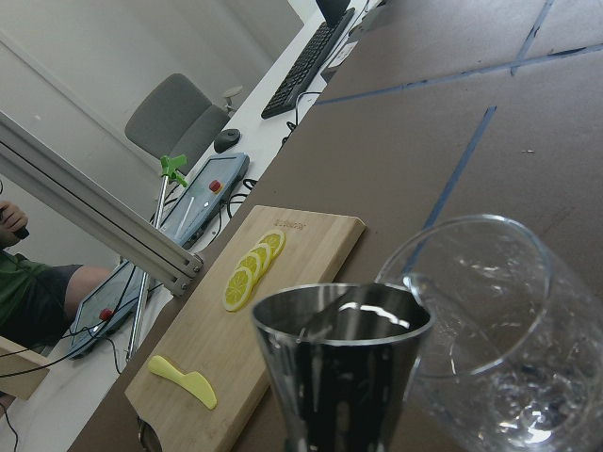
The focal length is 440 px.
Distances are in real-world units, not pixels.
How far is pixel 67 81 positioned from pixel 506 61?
234.2cm

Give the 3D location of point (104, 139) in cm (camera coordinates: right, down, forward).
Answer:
(-108.6, -48.7, 240.4)

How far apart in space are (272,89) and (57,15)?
154.1cm

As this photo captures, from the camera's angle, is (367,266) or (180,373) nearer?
(367,266)

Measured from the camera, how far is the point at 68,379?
1033 mm

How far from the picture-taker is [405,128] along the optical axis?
0.587 meters

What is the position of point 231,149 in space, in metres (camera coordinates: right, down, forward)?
(-0.210, -0.235, 1.301)

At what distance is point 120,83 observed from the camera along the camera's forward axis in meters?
2.426

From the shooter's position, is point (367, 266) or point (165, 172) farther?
point (165, 172)

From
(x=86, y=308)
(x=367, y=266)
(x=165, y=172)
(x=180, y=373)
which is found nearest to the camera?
(x=367, y=266)

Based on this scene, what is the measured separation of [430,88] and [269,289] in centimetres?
35.3

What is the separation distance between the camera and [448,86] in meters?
0.582

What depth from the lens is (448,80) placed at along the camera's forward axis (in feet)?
1.942

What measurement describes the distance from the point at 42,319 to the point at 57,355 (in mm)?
264

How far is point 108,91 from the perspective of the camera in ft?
7.862

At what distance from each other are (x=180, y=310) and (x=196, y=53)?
2.381 meters

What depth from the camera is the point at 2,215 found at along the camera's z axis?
1223 mm

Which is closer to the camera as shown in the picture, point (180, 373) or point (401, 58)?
point (180, 373)

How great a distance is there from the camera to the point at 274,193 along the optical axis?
71.4 centimetres

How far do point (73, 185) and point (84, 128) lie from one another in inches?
79.30

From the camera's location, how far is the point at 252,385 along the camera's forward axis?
447 mm

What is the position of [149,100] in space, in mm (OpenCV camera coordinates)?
(-752, -632, 2160)

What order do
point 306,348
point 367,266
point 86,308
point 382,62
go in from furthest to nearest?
1. point 86,308
2. point 382,62
3. point 367,266
4. point 306,348
